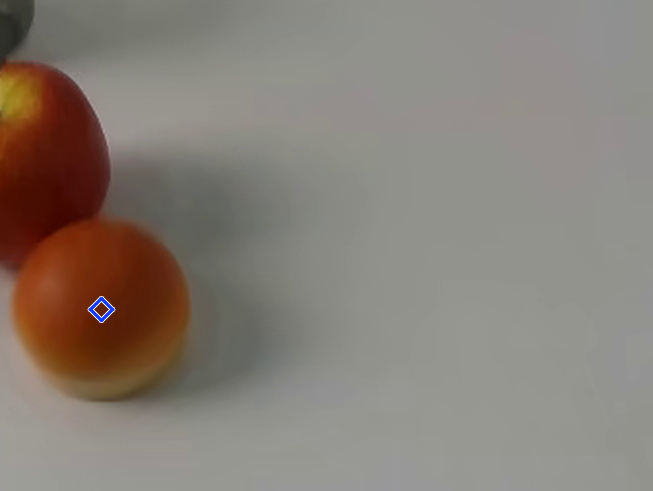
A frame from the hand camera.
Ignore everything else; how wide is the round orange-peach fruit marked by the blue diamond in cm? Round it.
6
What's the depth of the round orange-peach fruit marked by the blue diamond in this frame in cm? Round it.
41
